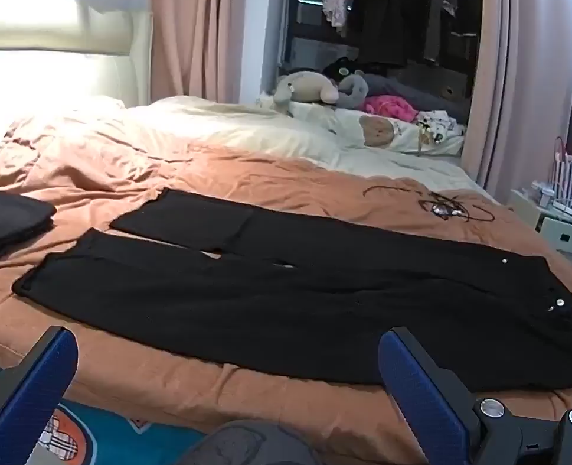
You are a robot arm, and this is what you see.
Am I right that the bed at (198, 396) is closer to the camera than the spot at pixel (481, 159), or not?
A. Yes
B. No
A
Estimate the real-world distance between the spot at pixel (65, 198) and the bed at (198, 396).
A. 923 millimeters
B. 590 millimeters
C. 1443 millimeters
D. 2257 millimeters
B
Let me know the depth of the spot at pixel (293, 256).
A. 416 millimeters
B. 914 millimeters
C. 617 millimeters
C
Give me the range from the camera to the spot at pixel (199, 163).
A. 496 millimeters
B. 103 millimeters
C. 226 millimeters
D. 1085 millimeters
D
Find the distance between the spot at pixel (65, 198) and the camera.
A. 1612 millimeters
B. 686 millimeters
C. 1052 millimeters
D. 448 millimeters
B
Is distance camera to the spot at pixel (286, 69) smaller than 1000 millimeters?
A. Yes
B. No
B
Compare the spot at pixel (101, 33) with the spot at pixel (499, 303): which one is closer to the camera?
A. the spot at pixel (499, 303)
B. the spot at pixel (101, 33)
A
